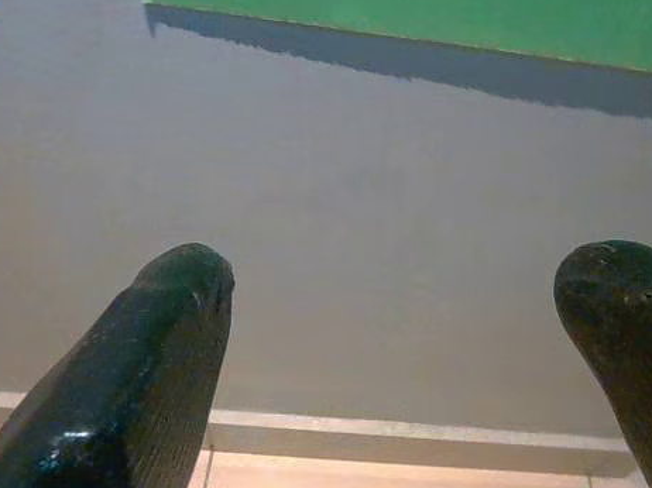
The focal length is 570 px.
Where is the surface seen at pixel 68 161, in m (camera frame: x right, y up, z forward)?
(-0.178, 0.057, 0.407)

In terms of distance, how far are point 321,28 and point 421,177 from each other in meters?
0.12

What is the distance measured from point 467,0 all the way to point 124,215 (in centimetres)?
28.8

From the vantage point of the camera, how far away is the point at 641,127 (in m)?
0.35

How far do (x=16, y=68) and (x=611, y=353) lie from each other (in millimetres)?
377

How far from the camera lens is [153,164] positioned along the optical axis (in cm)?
40.1

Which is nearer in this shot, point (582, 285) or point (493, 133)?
point (582, 285)

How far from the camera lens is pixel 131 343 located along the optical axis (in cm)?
6.9

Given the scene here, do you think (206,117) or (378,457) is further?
(378,457)

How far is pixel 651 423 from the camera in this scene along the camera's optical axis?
74 millimetres

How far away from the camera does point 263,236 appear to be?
1.461 feet

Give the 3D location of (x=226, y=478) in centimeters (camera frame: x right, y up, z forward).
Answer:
(-13.4, -32.0, 79.3)

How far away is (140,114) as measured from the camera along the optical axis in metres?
0.37

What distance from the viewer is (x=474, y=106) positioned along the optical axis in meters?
0.34

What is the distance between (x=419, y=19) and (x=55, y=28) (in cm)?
20.7

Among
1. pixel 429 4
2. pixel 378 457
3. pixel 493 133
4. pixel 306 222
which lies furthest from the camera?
pixel 378 457

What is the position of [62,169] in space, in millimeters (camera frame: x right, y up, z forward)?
(-184, 52, 413)

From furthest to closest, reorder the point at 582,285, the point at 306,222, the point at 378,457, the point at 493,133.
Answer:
the point at 378,457
the point at 306,222
the point at 493,133
the point at 582,285

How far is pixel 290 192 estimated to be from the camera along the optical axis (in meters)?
0.41

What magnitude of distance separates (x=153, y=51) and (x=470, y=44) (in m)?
0.18

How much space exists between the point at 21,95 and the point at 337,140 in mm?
200

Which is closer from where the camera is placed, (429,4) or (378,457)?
(429,4)

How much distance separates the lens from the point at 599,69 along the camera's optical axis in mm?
317
